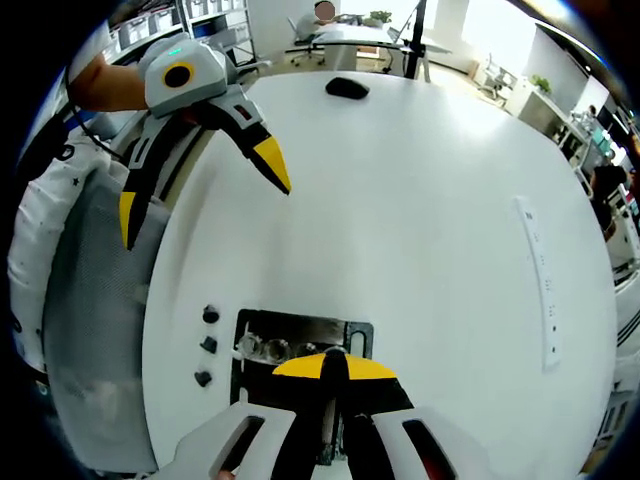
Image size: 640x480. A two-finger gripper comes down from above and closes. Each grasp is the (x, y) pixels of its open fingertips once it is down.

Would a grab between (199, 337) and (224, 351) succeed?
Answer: Yes

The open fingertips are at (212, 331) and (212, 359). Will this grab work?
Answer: Yes

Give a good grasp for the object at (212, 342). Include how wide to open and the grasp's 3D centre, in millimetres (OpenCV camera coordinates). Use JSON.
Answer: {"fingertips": [[191, 331], [233, 362]], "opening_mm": 64, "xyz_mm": [-130, 98, 191]}

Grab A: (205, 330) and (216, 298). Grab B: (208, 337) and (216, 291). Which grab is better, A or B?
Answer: A

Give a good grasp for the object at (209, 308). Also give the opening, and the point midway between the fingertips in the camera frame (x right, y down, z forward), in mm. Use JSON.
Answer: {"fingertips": [[200, 313], [227, 315]], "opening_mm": 38, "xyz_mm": [-129, 64, 204]}

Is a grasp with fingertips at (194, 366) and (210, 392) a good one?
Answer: Yes

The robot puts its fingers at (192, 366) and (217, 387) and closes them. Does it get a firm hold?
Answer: Yes

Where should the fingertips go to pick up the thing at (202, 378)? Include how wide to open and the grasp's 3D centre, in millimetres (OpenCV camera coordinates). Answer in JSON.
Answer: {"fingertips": [[196, 384], [214, 369]], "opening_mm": 36, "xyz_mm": [-138, 132, 177]}

